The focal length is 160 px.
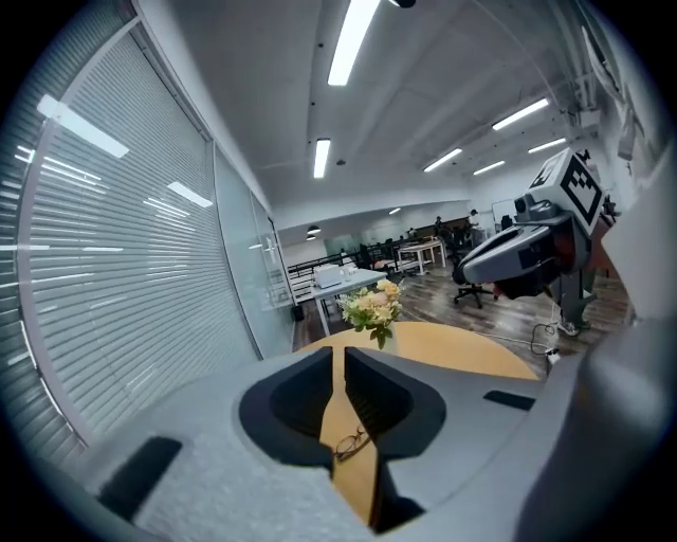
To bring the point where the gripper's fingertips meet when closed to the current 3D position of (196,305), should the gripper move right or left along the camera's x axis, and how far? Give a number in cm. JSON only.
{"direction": "left", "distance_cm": 65.0}

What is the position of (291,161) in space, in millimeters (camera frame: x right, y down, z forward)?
(-1087, -2538, 3231)

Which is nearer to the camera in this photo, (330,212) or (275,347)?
(275,347)

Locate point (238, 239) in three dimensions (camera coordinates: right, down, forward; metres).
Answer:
(-0.896, -0.272, 1.291)

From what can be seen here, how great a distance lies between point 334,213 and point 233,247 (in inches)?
142.09

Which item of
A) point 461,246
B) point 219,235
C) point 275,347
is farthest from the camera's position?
point 461,246

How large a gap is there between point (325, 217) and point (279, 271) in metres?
2.065

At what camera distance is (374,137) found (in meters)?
2.991

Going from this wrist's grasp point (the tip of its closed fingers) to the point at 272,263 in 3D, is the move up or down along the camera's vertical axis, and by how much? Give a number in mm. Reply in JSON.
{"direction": "up", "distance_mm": 174}

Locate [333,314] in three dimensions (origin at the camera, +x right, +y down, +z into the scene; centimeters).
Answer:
(-8.3, 88.7, 306.2)

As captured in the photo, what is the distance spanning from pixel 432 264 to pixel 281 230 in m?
4.897

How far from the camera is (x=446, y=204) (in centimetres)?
488.4

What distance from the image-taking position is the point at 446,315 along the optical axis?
1.887 meters

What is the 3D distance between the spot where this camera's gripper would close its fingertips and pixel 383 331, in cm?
38.0

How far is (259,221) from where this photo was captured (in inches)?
91.55

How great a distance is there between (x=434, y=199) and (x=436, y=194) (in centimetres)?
22.7

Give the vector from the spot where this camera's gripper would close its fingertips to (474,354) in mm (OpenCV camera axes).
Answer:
(468, 241, 307)

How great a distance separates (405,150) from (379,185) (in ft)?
4.124

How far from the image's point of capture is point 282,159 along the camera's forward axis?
10.081 feet

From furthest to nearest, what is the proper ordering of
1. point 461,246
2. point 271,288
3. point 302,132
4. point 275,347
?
point 461,246 → point 302,132 → point 271,288 → point 275,347

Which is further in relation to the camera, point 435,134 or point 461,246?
point 461,246

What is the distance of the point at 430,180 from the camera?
14.925 feet

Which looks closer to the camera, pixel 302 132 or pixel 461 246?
pixel 302 132

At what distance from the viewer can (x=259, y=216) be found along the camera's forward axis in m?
2.381

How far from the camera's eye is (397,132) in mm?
2854

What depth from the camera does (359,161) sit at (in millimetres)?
3943

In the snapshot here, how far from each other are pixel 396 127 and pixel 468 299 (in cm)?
371.1
